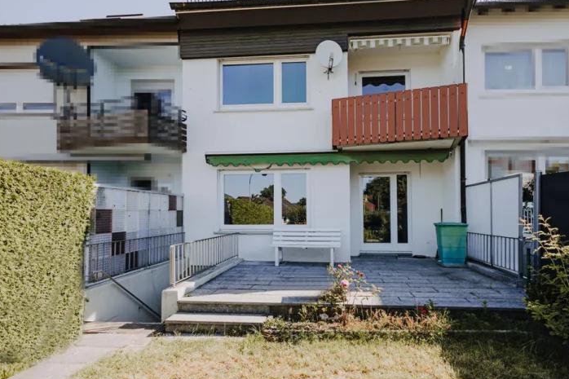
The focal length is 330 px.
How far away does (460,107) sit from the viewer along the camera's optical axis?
875 centimetres

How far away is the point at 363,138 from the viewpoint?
9481mm

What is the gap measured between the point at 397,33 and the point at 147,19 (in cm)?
809

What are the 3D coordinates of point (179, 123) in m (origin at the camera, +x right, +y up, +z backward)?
(-3.27, 2.10, -10.58)

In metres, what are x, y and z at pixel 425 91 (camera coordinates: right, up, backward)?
(4.09, 2.83, -9.09)

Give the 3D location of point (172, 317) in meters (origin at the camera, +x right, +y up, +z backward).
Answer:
(-1.98, -2.29, -6.00)

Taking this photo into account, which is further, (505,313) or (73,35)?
(73,35)

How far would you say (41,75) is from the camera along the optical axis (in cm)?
1217

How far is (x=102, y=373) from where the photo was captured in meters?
4.41

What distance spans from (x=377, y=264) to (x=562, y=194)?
207 inches

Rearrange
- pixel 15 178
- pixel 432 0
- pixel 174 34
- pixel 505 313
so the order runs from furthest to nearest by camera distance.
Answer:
1. pixel 174 34
2. pixel 432 0
3. pixel 505 313
4. pixel 15 178

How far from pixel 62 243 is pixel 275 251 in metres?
5.65

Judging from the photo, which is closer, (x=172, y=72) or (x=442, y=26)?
(x=442, y=26)

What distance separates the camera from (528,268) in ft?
18.5

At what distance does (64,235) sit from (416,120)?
338 inches

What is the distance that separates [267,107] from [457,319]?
797 cm

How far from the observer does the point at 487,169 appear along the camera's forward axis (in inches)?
394

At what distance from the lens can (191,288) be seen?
689 cm

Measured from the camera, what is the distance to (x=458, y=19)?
944cm

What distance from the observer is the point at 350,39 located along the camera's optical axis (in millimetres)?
10233

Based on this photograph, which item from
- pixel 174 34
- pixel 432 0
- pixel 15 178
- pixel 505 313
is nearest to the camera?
pixel 15 178

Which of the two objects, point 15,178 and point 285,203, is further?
point 285,203

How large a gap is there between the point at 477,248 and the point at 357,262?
3.41m
